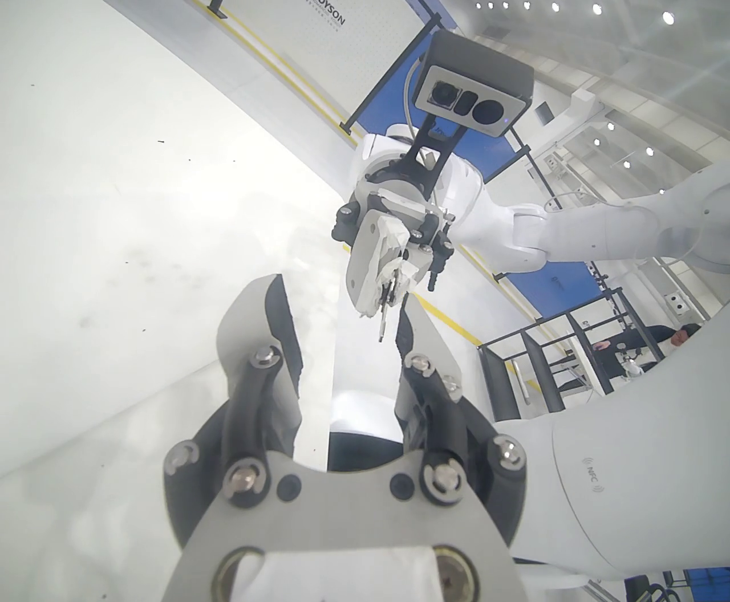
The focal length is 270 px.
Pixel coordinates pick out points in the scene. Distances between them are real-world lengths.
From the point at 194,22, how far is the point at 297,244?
103.21 inches

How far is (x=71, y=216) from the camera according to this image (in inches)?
9.01

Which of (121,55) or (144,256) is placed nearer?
(144,256)

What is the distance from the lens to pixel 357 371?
1.33 metres

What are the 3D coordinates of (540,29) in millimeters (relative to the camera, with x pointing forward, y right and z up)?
(4256, 3237, 4713)

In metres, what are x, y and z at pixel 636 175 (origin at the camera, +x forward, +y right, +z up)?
(3.662, 4.124, 1.829)

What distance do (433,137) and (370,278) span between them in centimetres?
14.5

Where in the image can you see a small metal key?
(382,323)

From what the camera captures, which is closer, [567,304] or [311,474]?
[311,474]

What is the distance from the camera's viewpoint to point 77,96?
279 millimetres

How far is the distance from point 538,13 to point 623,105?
2154mm

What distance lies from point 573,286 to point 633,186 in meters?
1.66

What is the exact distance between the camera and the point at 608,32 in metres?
3.55

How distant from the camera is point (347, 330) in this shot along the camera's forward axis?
1.40 metres

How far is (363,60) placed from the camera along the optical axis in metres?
2.31

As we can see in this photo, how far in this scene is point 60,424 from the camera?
16.9cm

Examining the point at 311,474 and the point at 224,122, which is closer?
the point at 311,474

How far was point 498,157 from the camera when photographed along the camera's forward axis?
9.241 ft
